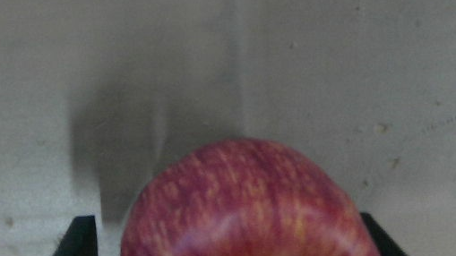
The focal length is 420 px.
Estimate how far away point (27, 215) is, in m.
0.151
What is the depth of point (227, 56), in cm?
14.6
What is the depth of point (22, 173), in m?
0.150
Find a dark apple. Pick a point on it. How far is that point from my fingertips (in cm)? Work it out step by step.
Where the fingertips would meet: at (219, 226), depth ≈ 16.0 cm
Dark apple: at (245, 214), depth ≈ 10.1 cm
Ahead = object depth - fingertip depth = 10.1 - 16.0 = -5.9 cm
Right of the fingertips ≈ 0.2 cm
Down from the fingertips ≈ -2.4 cm
Distance = √(ahead² + right² + down²) = √((-5.9)² + 0.2² + (-2.4)²) = 6.4 cm
